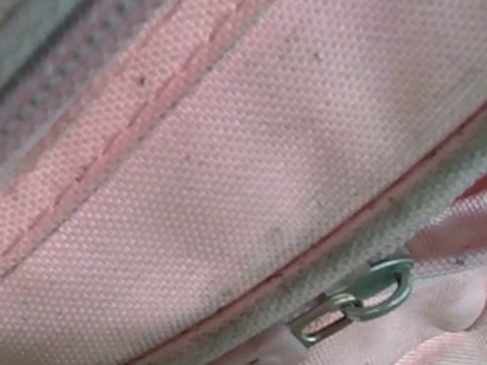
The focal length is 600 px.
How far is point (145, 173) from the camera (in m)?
0.065
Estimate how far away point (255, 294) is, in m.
0.075
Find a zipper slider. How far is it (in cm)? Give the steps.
Pixel: (382, 288)
Opposite edges: (299, 340), (412, 268)
Span in pixels = sqrt((412 - 299)^2 + (340 - 268)^2) = 134 px
Real span: about 1.9 cm
Depth = focal length * real span / span in pixels = 600 * 1.9 / 134 = 8.5 cm
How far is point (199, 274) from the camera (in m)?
0.073
